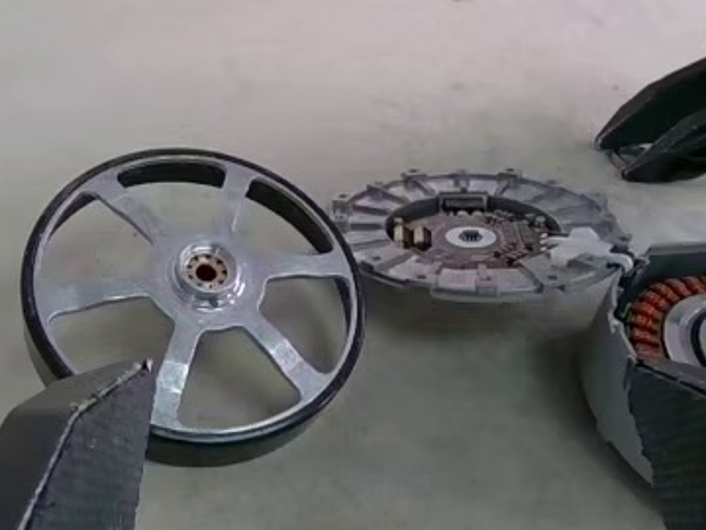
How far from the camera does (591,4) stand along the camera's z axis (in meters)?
0.436

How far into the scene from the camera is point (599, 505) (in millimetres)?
185

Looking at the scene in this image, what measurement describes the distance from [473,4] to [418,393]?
270mm

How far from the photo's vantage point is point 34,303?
0.159m

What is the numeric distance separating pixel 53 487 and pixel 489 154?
24.9 centimetres

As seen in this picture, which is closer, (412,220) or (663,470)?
(663,470)

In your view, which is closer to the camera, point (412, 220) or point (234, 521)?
point (234, 521)

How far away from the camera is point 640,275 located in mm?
214

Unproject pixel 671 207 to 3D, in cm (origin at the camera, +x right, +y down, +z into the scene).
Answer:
(11.6, -2.1, 29.4)

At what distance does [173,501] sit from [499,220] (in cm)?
13.0

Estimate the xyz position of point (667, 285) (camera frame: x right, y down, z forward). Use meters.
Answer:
(0.086, 0.006, 0.217)

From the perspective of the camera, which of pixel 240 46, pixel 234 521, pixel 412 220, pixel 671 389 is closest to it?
pixel 671 389

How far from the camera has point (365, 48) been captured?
0.350 meters

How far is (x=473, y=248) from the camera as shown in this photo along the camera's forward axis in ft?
0.745

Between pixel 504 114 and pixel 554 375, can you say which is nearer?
pixel 554 375

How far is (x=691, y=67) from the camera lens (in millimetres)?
308

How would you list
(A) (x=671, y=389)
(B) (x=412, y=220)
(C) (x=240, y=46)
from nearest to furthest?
(A) (x=671, y=389) < (B) (x=412, y=220) < (C) (x=240, y=46)

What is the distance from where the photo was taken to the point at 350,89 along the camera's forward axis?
0.318 meters

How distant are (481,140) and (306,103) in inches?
2.67

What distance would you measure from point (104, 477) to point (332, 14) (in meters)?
0.322

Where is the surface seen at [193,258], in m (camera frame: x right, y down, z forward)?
(-0.036, -0.001, 0.176)

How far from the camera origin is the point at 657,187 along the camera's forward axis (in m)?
0.303

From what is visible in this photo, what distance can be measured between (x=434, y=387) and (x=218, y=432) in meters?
0.067
